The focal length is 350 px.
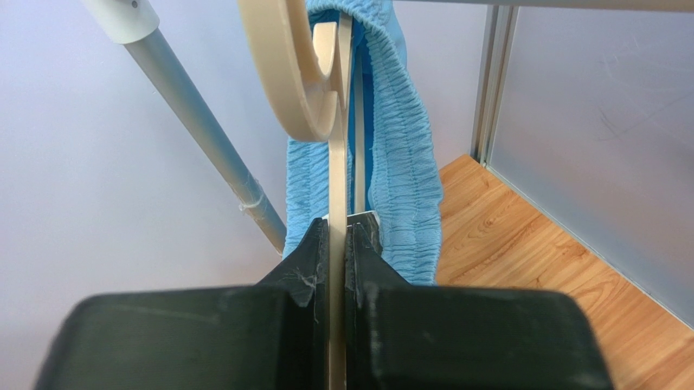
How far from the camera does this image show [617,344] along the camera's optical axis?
0.487 meters

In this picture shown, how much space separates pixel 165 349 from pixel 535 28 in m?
0.588

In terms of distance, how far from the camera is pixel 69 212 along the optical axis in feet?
1.269

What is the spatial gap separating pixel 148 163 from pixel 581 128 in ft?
1.907

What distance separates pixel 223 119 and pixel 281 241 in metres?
0.163

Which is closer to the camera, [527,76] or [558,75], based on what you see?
[558,75]

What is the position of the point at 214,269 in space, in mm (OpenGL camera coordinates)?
(-207, -123, -567)

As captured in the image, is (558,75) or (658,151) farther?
(558,75)

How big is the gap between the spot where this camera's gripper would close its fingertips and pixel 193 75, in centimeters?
29.8

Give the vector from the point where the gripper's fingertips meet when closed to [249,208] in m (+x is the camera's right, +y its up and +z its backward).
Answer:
(-0.080, 0.004, -0.155)

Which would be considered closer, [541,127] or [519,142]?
[541,127]

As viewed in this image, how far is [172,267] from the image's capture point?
20.35 inches

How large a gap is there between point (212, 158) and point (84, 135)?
0.607 feet

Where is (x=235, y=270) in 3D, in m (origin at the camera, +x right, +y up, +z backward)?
(-0.182, -0.131, -0.592)

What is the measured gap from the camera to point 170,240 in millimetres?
484

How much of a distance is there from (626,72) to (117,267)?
2.256ft

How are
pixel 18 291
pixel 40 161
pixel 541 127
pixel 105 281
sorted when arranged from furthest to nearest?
pixel 541 127 → pixel 105 281 → pixel 18 291 → pixel 40 161

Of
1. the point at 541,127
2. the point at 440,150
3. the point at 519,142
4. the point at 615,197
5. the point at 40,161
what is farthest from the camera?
the point at 440,150

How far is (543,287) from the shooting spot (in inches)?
21.74

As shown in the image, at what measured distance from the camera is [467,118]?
0.657 metres

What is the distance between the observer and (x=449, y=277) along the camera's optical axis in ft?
1.948

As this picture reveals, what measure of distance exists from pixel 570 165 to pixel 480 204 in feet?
0.535

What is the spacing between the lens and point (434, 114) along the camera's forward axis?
601 millimetres

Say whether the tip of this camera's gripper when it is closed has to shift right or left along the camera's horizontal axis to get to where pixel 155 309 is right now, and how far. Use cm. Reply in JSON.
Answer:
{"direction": "left", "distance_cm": 1.8}

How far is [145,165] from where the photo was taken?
1.305 ft

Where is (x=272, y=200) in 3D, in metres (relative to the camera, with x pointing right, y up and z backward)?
(-0.106, -0.010, -0.533)

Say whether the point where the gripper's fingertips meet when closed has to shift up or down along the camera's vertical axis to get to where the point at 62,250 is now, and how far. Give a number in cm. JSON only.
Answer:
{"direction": "down", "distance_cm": 5.1}
